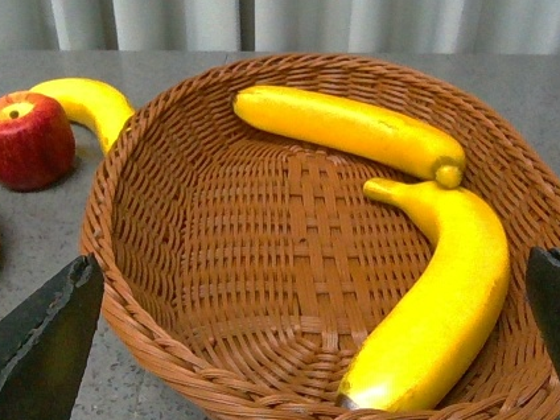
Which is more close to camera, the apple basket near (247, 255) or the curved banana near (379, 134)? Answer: The apple basket, I think.
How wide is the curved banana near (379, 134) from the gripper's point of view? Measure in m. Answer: About 0.037m across.
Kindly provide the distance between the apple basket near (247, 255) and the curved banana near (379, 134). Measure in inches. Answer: I get 5.2in.
